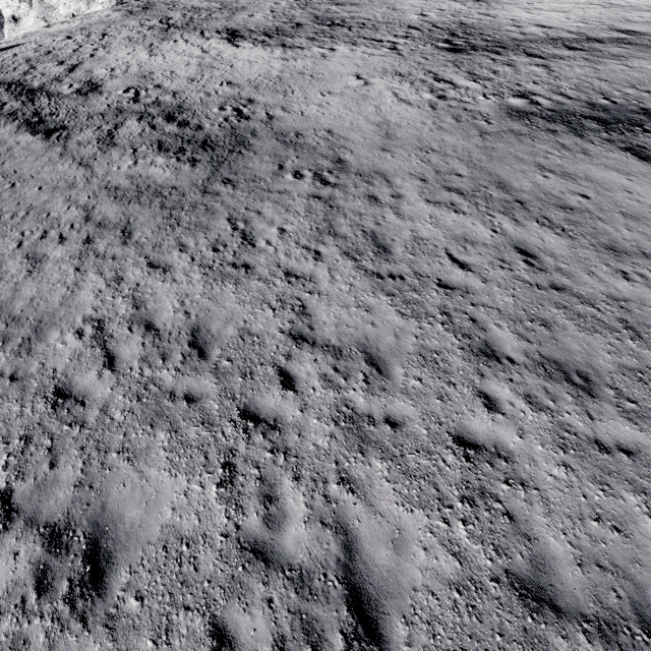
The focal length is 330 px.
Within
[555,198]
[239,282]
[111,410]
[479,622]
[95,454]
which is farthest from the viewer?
[555,198]

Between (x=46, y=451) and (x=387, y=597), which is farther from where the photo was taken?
(x=46, y=451)

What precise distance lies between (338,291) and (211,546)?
5.96 meters

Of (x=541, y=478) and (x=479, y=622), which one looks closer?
(x=479, y=622)

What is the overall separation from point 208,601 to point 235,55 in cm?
3215

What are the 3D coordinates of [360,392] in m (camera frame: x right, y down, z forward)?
(0.72, 1.37, 6.70)

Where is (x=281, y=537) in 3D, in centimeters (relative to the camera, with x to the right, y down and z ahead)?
(-70, 336, 515)

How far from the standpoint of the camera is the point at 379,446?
6000 millimetres

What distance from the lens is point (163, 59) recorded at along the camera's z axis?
81.1 feet

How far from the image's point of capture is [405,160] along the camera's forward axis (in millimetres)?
13094

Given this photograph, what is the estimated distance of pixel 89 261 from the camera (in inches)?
381

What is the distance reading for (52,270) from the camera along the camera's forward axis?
9.49 meters

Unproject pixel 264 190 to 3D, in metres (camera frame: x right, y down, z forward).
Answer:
(-2.22, -4.95, 11.95)

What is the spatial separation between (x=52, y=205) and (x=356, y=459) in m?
13.7

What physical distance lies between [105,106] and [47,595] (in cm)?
2287

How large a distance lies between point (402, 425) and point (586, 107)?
19560 millimetres

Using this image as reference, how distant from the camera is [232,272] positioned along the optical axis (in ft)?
30.1

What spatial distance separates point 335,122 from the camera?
1580 centimetres

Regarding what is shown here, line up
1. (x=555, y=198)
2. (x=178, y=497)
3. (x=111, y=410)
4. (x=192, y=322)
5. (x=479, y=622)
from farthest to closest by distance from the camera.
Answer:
(x=555, y=198), (x=192, y=322), (x=111, y=410), (x=178, y=497), (x=479, y=622)

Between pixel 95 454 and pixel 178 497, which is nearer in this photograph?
pixel 178 497

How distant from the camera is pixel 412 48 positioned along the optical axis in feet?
80.0

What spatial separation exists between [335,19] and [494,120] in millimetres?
28008

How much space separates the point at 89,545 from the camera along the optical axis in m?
5.17
